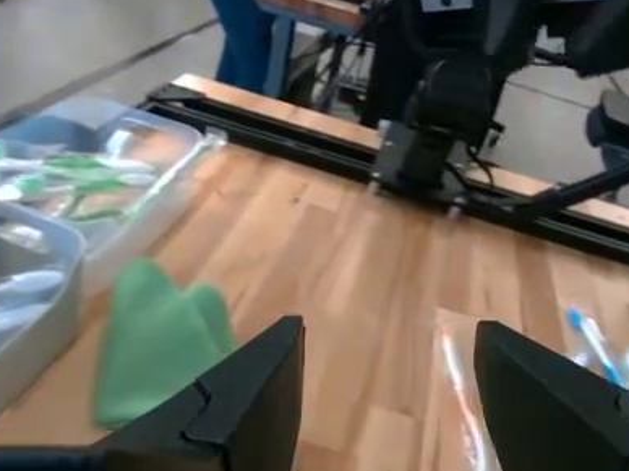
[request] Point [111, 229] — depth?
[reply] The camera is 44.3 cm from point [111, 229].
[request] Tell me how far into the scene point [530, 251] sits, measured from the camera.
[reply] Estimated at 63.2 cm.
[request] Nearer to camera: point [36, 366], or point [331, 133]?
[reply] Point [36, 366] is nearer the lens.
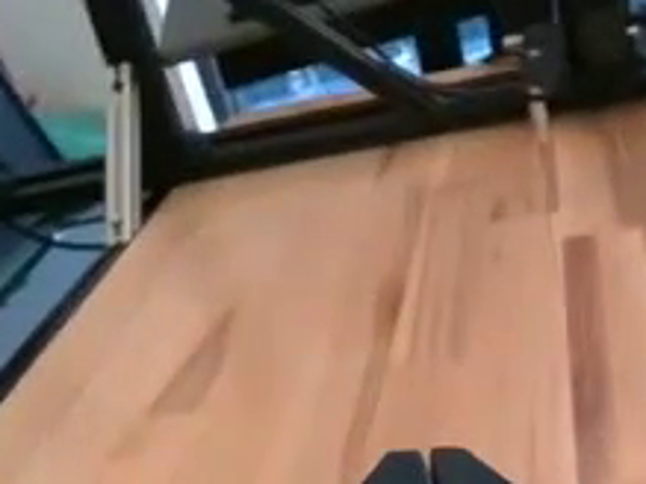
[request] Point [187, 199] — depth?
[reply] The camera is 78.2 cm from point [187, 199].
[request] Tell me how far into the scene point [423, 349] sits, measured from the camera.
[reply] Estimated at 47.3 cm.
[request] Nearer to camera: point [258, 447], or point [320, 75]?
[reply] Point [258, 447] is nearer the lens.
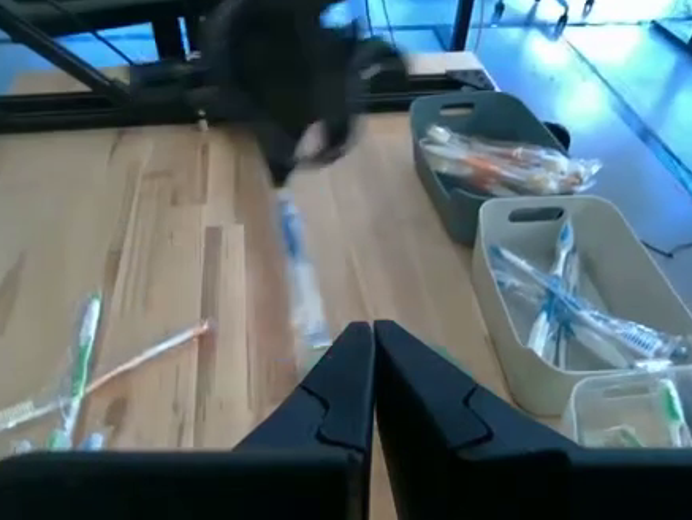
[request] Point [534, 376] — depth?
[reply] The camera is 40.6 cm from point [534, 376].
[request] Tell me how far into the scene point [41, 191] sits, measured from the camera.
[reply] Estimated at 60.3 cm.
[request] Nearer to camera: point [486, 417], or point [683, 187]?
[reply] Point [486, 417] is nearer the lens.
